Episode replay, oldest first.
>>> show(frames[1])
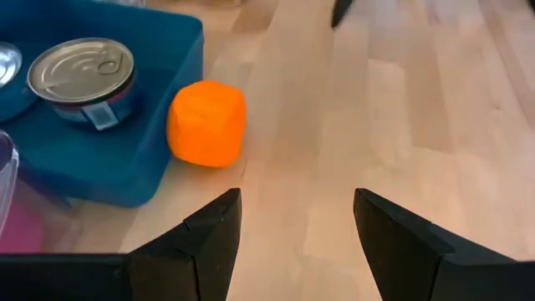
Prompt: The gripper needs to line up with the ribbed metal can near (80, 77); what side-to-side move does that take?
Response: Left: 0.180 metres

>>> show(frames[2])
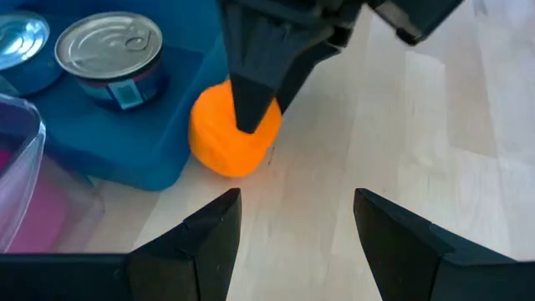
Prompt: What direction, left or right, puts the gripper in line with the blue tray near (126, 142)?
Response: Left

